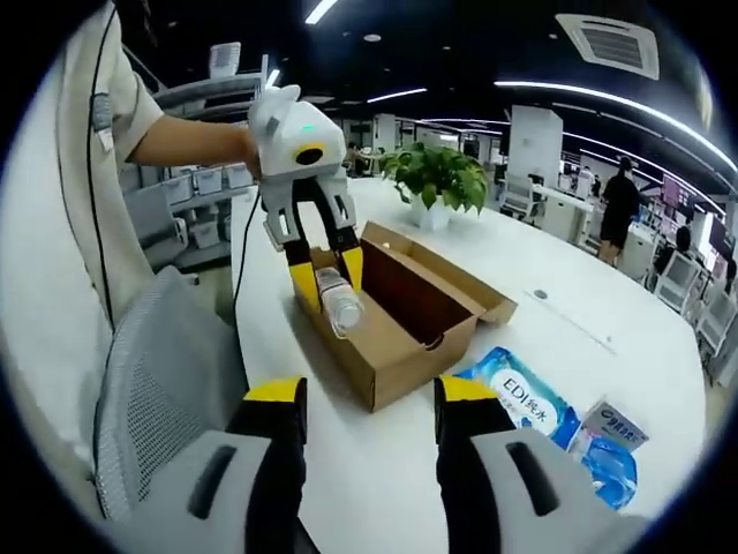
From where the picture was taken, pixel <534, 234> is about 84.5cm away.
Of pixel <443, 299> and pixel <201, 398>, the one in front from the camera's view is pixel <201, 398>.
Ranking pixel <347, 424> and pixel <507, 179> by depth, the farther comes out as pixel <507, 179>.
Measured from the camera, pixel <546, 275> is 55.2cm away.
